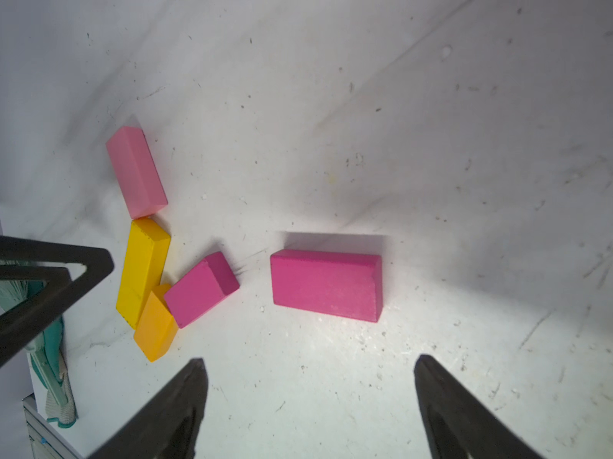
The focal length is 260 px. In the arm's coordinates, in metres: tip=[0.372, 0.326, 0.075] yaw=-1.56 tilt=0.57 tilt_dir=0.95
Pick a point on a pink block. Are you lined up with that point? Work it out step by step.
Pink block: pixel (130, 155)
Where the gripper would land: (348, 318)
Gap right in the picture ≈ -0.172 m
Gap up in the picture ≈ 0.084 m
Picture right, in the arm's axes = (cos(yaw), sin(yaw)) = (cos(-1.56), sin(-1.56)) = (0.011, -1.000)
Picture up, in the arm's axes = (-sin(yaw), cos(yaw)) = (1.000, 0.011)
Move = gap right × picture right + gap up × picture up = -0.172 × (0.011, -1.000) + 0.084 × (1.000, 0.011) = (0.082, 0.173) m
Target = tip + move = (0.372, 0.326) + (0.082, 0.173) = (0.454, 0.499) m
Distance to move = √(0.082² + 0.173²) = 0.191 m
Lined up (within 0.02 m)? 0.191 ≥ 0.02, so no
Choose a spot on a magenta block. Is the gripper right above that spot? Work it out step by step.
Magenta block: pixel (209, 282)
Where the gripper would land: (348, 318)
Gap right in the picture ≈ -0.096 m
Gap up in the picture ≈ 0.002 m
Picture right, in the arm's axes = (cos(yaw), sin(yaw)) = (cos(-1.56), sin(-1.56)) = (0.011, -1.000)
Picture up, in the arm's axes = (-sin(yaw), cos(yaw)) = (1.000, 0.011)
Move = gap right × picture right + gap up × picture up = -0.096 × (0.011, -1.000) + 0.002 × (1.000, 0.011) = (0.001, 0.096) m
Target = tip + move = (0.372, 0.326) + (0.001, 0.096) = (0.373, 0.422) m
Distance to move = √(0.001² + 0.096²) = 0.096 m
Lined up (within 0.02 m)? 0.096 ≥ 0.02, so no
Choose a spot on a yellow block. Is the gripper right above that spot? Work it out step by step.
Yellow block: pixel (148, 246)
Where the gripper would land: (348, 318)
Gap right in the picture ≈ -0.160 m
Gap up in the picture ≈ 0.020 m
Picture right, in the arm's axes = (cos(yaw), sin(yaw)) = (cos(-1.56), sin(-1.56)) = (0.011, -1.000)
Picture up, in the arm's axes = (-sin(yaw), cos(yaw)) = (1.000, 0.011)
Move = gap right × picture right + gap up × picture up = -0.160 × (0.011, -1.000) + 0.020 × (1.000, 0.011) = (0.018, 0.160) m
Target = tip + move = (0.372, 0.326) + (0.018, 0.160) = (0.390, 0.486) m
Distance to move = √(0.018² + 0.160²) = 0.161 m
Lined up (within 0.02 m)? 0.161 ≥ 0.02, so no
